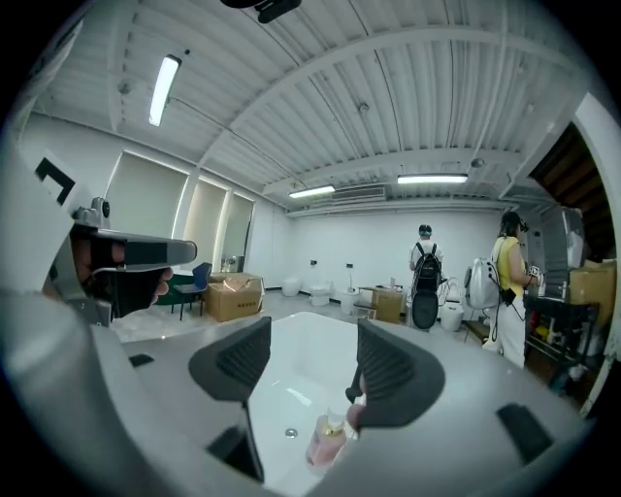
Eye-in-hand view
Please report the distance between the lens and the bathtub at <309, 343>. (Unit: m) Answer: 1.24 m.
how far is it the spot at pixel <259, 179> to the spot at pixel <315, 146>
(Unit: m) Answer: 1.90 m.
